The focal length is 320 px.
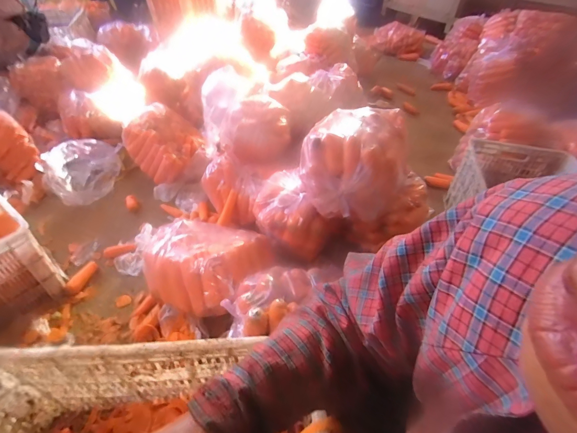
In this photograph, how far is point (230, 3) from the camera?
2421mm

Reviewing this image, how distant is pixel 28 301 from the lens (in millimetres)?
850

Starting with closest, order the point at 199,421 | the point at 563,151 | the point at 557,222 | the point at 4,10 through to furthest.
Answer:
the point at 557,222
the point at 199,421
the point at 563,151
the point at 4,10

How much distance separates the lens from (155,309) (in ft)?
2.824

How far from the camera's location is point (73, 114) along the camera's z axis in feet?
4.681

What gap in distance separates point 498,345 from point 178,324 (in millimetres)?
795

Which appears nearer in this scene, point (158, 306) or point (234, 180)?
point (158, 306)

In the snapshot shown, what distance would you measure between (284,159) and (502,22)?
179.7cm

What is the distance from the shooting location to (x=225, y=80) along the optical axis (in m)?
1.219

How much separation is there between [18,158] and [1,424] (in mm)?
982

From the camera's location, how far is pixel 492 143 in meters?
1.116

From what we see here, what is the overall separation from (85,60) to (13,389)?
145.8 cm

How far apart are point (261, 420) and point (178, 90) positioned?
1.478 m

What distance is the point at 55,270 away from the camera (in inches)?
35.16

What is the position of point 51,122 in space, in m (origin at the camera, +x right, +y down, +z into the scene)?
(-1.124, -0.443, 1.501)

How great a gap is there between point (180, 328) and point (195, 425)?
0.615 meters

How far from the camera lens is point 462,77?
189.0 centimetres

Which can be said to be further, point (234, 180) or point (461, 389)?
point (234, 180)

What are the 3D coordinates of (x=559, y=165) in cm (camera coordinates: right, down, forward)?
(95.1, -17.7, 111.3)

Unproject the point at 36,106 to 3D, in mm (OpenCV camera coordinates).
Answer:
(-1205, -527, 1515)

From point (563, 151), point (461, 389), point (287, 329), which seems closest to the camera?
point (461, 389)

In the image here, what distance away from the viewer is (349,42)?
1.920m

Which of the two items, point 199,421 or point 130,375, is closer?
point 199,421
